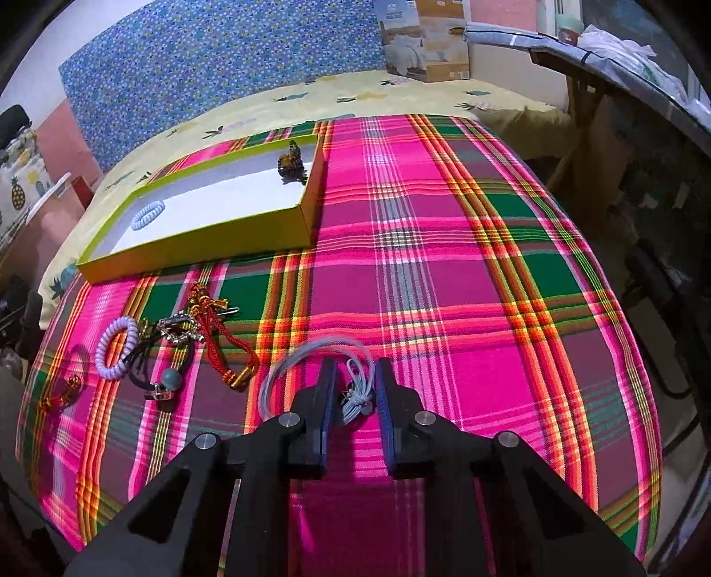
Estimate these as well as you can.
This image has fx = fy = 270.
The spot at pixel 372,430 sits 4.3 inches from the camera.
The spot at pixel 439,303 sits 5.8 inches from the camera.
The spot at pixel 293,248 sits 7.3 inches from the camera.
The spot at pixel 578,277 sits 5.7 inches from the camera.
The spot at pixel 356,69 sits 44.6 inches from the camera.
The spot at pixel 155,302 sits 6.8 inches from the camera.
